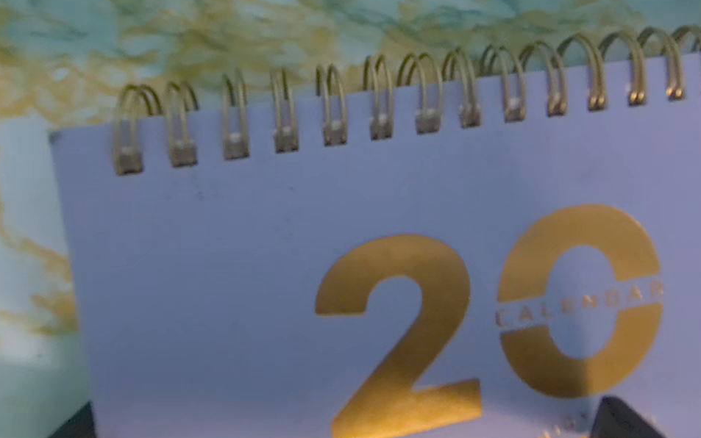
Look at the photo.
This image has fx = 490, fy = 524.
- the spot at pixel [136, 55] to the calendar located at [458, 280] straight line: 74 millimeters.
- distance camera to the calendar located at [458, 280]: 101 millimeters.
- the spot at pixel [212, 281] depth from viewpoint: 93 millimeters.
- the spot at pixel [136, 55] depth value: 87 millimeters.
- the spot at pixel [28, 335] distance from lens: 93 millimeters.
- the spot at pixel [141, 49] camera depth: 87 millimeters.
